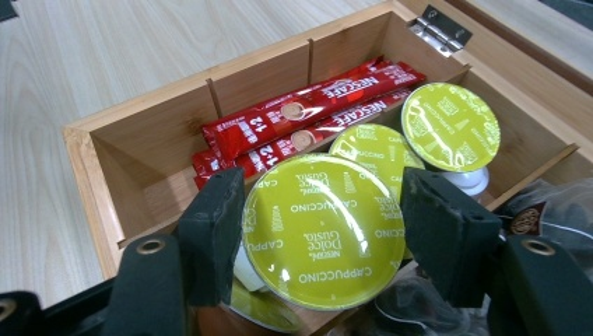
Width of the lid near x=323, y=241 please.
Probably around 46 mm.
